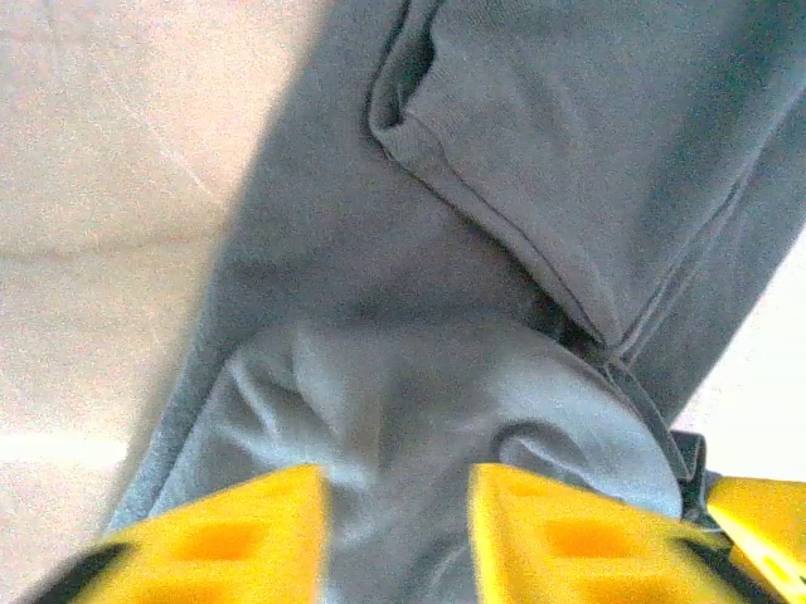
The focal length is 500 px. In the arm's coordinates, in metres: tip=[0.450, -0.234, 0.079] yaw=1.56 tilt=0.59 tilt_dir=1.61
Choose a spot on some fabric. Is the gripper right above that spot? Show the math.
Fabric: pixel (577, 173)
Going straight down, the gripper lands at: (315, 396)
Gap right in the image ≈ 0.099 m
Gap up in the image ≈ 0.042 m
Image right, in the arm's axes = (cos(yaw), sin(yaw)) = (cos(1.56), sin(1.56)) = (0.011, 1.000)
Image up, in the arm's axes = (-sin(yaw), cos(yaw)) = (-1.000, 0.011)
Move = gap right × image right + gap up × image up = 0.099 × (0.011, 1.000) + 0.042 × (-1.000, 0.011) = (-0.041, 0.099) m
Target = tip + move = (0.450, -0.234) + (-0.041, 0.099) = (0.409, -0.135) m
Distance to move = √((-0.041)² + 0.099²) = 0.107 m
Lined up (within 0.02 m)? 0.107 ≥ 0.02, so no
